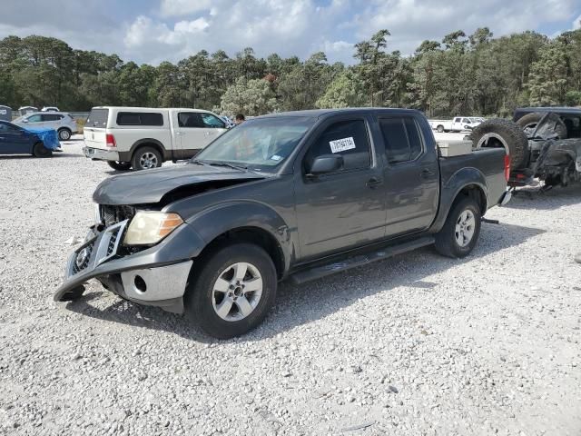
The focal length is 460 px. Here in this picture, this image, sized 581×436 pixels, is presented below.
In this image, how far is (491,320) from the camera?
3959 millimetres

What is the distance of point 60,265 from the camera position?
17.2 ft

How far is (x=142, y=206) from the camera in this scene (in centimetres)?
350

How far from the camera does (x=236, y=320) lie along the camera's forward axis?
11.7ft

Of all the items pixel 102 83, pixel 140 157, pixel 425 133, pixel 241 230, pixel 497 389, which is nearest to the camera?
pixel 497 389

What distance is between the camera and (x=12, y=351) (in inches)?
135

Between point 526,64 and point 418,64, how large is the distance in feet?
46.2

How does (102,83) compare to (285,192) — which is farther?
(102,83)

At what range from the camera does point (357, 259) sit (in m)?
4.45

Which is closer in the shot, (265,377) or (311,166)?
(265,377)

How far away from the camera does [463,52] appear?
76.9 meters

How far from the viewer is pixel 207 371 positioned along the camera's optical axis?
318cm

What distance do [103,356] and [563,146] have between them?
9048mm

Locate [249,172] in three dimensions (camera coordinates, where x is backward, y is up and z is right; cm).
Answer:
(-398, 40, -36)

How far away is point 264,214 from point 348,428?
1.69 m

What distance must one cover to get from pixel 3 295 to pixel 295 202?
9.66ft

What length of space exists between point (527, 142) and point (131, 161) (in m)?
9.90

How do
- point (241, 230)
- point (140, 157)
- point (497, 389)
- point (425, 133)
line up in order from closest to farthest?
point (497, 389), point (241, 230), point (425, 133), point (140, 157)

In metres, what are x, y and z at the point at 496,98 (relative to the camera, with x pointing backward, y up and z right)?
(-61.97, 16.02, 27.59)

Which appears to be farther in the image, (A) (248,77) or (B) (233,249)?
(A) (248,77)

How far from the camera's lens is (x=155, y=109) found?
45.4 ft

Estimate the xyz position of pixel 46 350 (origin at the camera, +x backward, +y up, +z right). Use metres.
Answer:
(-3.44, -0.98, -1.82)

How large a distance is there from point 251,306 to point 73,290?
1662 mm
